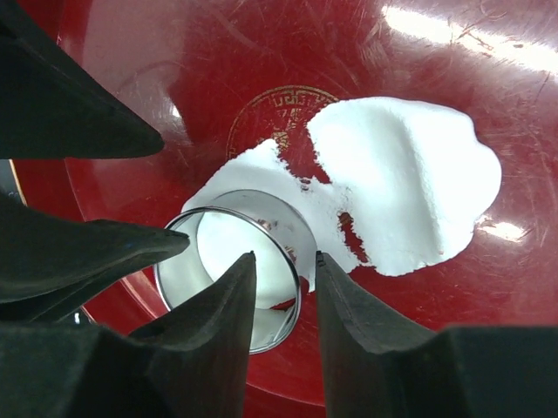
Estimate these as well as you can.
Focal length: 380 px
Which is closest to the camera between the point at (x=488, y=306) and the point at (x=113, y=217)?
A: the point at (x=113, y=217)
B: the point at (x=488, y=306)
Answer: B
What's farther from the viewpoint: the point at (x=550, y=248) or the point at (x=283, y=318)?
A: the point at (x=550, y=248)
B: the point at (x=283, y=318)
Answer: B
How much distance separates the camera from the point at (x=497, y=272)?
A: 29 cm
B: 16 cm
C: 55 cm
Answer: B
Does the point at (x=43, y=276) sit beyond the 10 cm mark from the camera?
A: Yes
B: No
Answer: B
